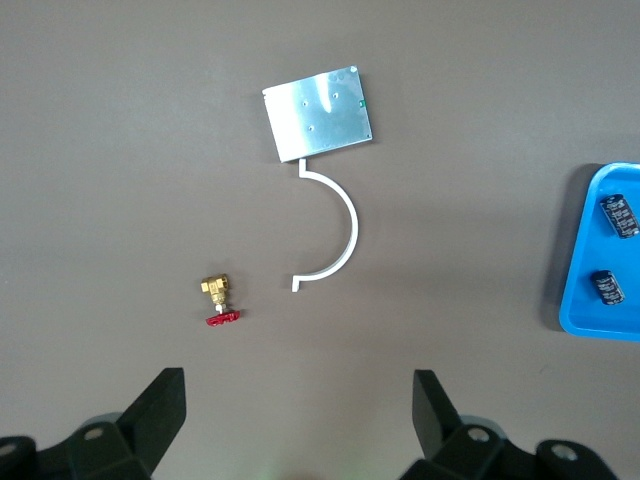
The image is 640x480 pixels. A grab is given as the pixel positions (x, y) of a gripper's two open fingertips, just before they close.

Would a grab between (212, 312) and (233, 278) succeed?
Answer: No

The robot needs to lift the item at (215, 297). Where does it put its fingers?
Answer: [[209, 299], [234, 294]]

